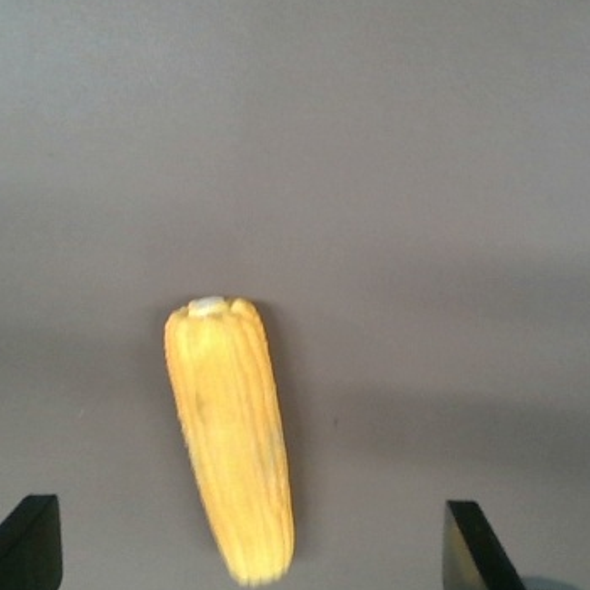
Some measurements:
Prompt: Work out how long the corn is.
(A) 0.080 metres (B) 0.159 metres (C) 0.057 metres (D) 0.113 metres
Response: (B)

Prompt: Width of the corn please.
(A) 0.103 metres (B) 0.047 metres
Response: (B)

